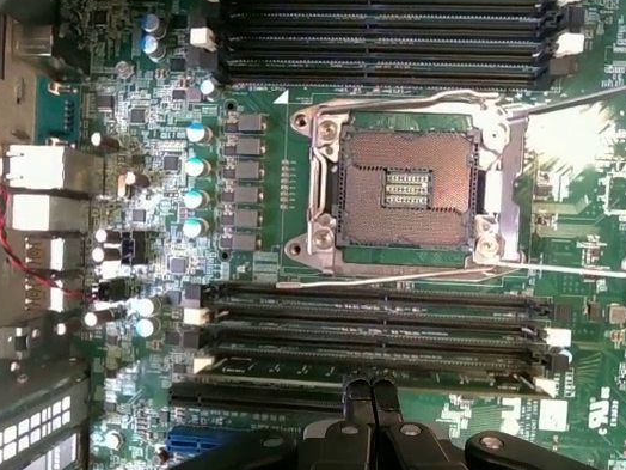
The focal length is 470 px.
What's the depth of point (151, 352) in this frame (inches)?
8.6
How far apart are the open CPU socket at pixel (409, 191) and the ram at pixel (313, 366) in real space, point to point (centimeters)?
8.6
